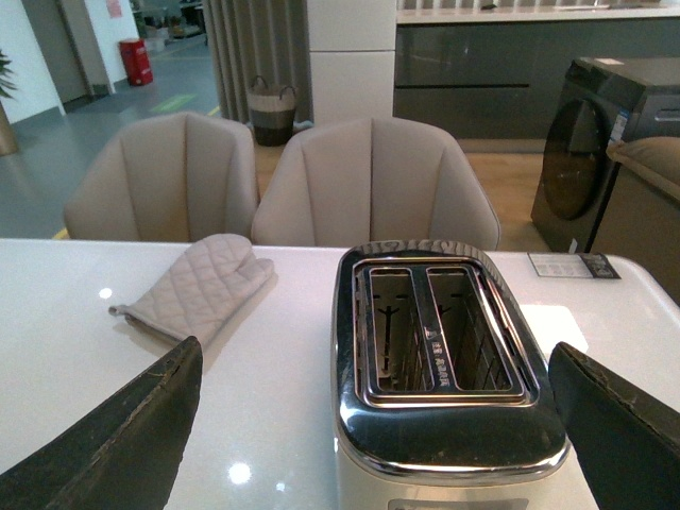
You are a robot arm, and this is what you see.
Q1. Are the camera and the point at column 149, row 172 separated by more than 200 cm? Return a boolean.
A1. False

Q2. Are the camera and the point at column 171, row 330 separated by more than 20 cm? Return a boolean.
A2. True

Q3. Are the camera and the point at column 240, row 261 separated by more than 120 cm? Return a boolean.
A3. False

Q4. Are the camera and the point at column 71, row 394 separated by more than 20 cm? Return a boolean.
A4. True

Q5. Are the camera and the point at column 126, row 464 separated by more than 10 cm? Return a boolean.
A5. False

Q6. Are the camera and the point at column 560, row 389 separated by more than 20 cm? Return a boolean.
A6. False

